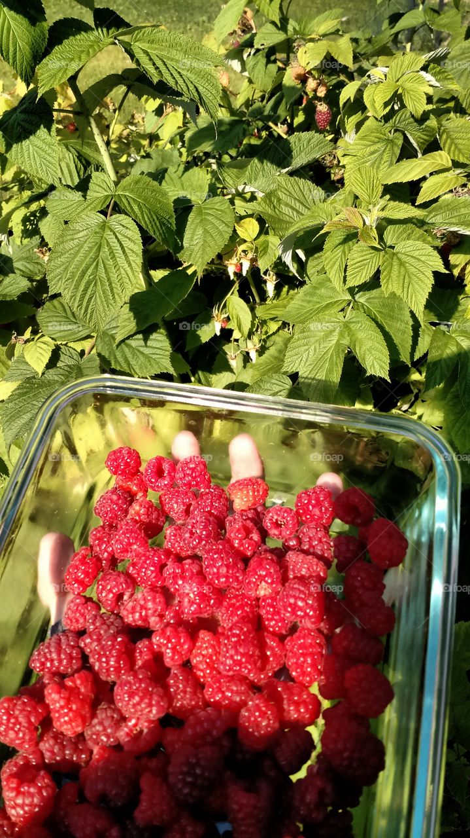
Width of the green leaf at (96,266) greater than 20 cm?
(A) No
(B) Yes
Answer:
(A) No
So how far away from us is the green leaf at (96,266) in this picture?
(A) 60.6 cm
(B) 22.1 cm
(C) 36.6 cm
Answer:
(A) 60.6 cm
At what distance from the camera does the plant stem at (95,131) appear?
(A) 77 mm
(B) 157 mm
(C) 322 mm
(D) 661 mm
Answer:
(D) 661 mm
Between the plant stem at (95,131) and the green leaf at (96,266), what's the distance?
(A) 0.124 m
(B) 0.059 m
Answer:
(A) 0.124 m
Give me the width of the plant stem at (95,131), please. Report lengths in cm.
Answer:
0.6 cm
